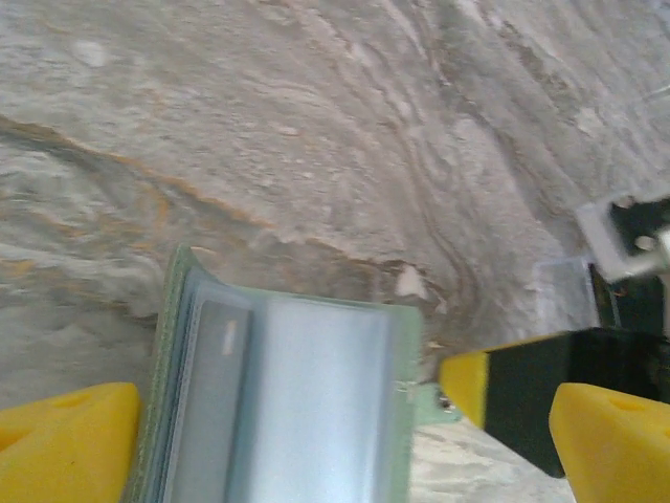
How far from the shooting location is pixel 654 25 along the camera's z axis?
0.538 metres

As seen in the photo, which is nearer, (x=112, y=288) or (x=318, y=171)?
(x=112, y=288)

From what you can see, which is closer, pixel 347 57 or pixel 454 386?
pixel 454 386

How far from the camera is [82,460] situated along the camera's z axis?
2.90 inches

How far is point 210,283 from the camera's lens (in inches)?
6.18

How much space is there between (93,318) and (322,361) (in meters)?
0.084

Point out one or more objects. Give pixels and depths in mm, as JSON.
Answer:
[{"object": "card holder", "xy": [304, 388], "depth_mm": 158}, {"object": "marble table", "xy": [314, 126], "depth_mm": 209}]

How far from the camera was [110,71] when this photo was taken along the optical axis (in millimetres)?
158

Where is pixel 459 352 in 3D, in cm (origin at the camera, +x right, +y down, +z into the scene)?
(7.0, 5.9, 24.2)

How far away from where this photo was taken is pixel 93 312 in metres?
0.144

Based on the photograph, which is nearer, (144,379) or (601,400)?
(601,400)

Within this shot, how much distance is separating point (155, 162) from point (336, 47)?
0.400 feet

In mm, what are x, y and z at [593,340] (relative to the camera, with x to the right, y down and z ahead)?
(105, 36, 169)

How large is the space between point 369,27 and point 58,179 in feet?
0.609

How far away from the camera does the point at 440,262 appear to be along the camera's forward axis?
0.244 metres

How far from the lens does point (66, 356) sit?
0.137 meters

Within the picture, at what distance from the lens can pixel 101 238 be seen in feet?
0.486

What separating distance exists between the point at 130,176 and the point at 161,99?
3.6cm
